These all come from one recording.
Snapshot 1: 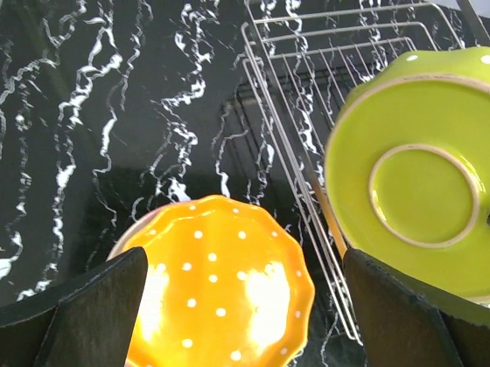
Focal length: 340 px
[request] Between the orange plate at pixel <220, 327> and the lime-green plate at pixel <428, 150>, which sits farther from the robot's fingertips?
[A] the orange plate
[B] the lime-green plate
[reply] [A] the orange plate
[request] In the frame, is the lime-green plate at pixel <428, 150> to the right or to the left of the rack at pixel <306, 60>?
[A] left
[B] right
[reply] [B] right
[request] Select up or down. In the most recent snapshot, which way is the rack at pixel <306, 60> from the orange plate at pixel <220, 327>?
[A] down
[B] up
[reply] [B] up
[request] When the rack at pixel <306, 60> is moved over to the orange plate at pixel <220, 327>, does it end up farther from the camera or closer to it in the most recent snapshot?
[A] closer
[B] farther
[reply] [A] closer
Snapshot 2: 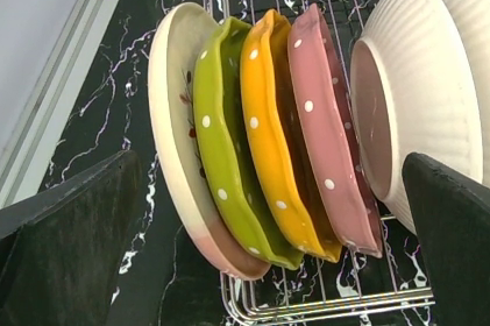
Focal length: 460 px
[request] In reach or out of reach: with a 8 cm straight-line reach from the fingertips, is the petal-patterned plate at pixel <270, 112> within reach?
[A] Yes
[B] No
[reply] [B] No
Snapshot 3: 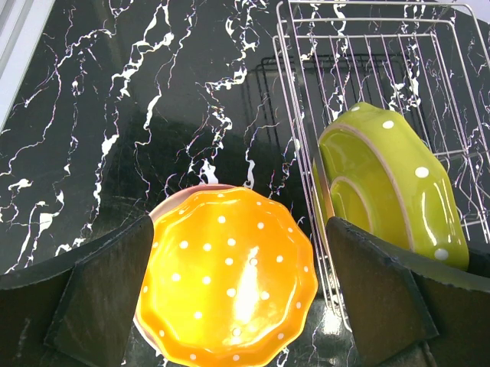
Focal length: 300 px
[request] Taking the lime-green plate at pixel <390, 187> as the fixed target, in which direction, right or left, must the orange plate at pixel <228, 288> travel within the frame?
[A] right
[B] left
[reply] [A] right
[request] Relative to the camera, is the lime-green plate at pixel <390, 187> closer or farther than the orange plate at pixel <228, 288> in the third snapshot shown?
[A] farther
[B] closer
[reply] [B] closer
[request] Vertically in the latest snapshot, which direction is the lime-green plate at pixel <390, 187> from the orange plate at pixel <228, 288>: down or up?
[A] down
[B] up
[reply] [B] up
